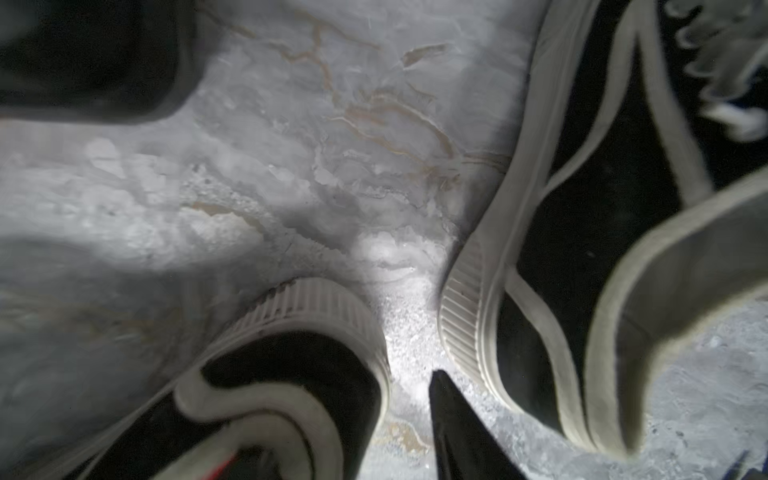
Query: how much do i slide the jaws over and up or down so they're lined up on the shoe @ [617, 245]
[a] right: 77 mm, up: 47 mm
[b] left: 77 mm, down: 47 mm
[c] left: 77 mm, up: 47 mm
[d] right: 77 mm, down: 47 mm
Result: [a] right: 77 mm, up: 47 mm
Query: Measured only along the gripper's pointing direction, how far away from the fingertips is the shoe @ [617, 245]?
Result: 13 mm.
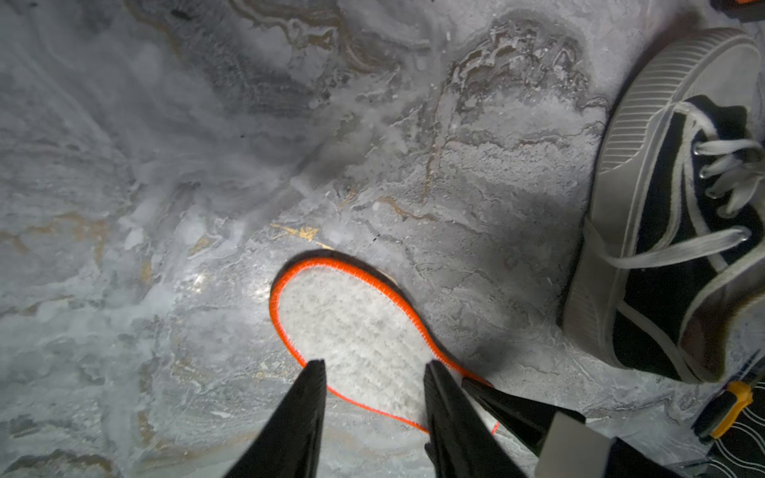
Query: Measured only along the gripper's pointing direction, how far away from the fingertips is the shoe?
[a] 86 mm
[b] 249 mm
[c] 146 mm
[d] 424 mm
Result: [a] 86 mm
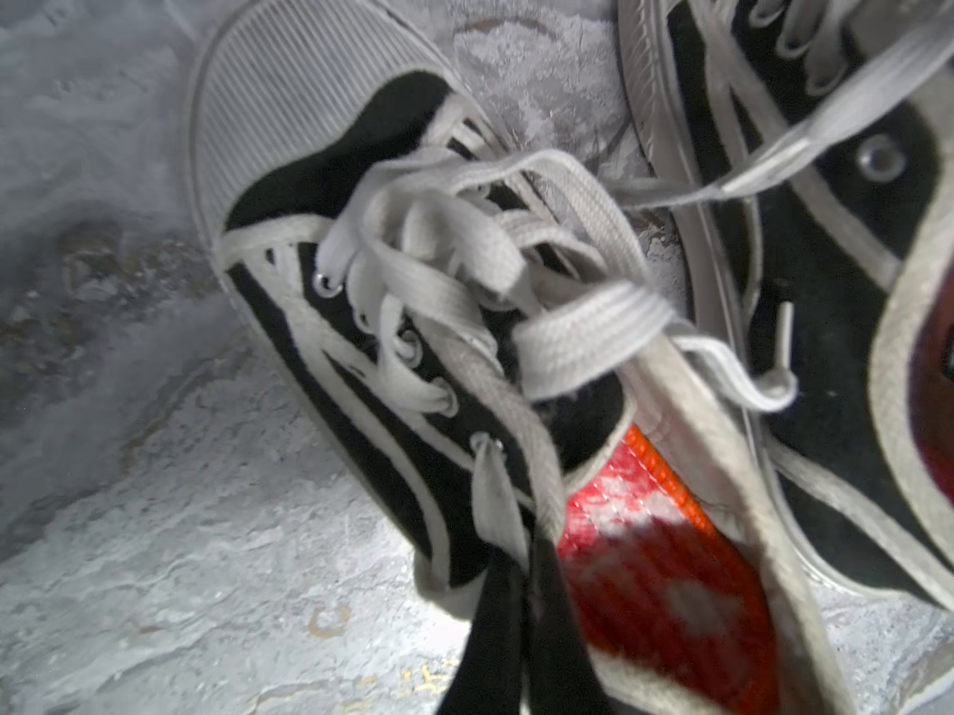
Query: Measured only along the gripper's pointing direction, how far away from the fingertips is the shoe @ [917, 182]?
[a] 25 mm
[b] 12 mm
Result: [a] 25 mm
